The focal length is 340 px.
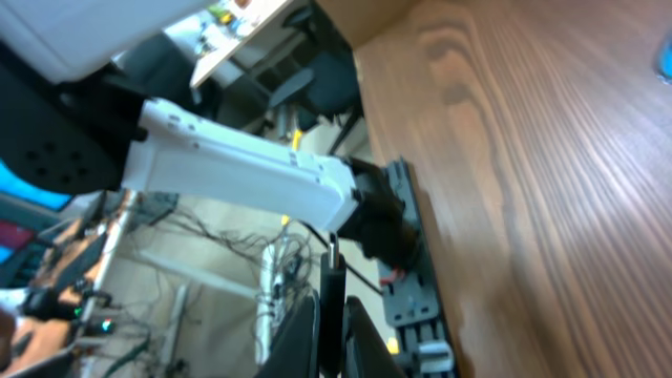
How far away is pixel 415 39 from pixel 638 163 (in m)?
0.45

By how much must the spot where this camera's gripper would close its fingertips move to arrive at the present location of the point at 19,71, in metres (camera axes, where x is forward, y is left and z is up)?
(0.088, 0.169, 0.098)

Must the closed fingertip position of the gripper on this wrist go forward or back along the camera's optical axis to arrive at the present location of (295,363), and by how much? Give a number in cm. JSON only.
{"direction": "back", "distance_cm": 3.5}

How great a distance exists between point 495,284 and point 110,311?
1.34m

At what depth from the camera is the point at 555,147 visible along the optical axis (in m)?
0.40

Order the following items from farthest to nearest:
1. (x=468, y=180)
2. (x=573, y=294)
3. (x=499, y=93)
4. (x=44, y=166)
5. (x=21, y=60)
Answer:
(x=499, y=93) → (x=468, y=180) → (x=573, y=294) → (x=44, y=166) → (x=21, y=60)

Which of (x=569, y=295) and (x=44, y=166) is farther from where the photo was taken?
(x=569, y=295)

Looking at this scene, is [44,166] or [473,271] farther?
[473,271]

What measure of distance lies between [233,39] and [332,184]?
1.89 m

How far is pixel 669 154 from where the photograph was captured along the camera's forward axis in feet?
1.07

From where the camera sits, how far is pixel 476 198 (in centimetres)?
43.4

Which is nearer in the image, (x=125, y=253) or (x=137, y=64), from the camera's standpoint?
(x=125, y=253)

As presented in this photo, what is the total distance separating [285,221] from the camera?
199.3cm

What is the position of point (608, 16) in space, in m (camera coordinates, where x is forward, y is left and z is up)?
(0.432, -0.353, 0.220)

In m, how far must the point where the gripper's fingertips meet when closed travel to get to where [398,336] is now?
0.34

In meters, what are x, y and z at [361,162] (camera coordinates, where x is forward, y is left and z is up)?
(0.375, -0.032, 0.029)

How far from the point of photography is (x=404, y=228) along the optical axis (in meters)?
0.40

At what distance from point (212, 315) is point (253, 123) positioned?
1494mm

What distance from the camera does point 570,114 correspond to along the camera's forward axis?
0.40 metres

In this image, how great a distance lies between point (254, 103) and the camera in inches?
105.32

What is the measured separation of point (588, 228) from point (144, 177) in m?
0.41

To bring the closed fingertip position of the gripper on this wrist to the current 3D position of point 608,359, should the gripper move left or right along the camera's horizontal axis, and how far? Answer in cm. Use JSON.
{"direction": "right", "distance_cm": 23.6}

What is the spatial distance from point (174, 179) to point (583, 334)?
379 mm

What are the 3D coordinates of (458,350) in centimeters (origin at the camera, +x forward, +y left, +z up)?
(36.7, -13.6, -17.6)

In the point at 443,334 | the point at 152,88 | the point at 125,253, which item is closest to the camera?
the point at 443,334

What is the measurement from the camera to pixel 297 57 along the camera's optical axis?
2.29 meters

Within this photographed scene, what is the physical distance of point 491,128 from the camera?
0.47m
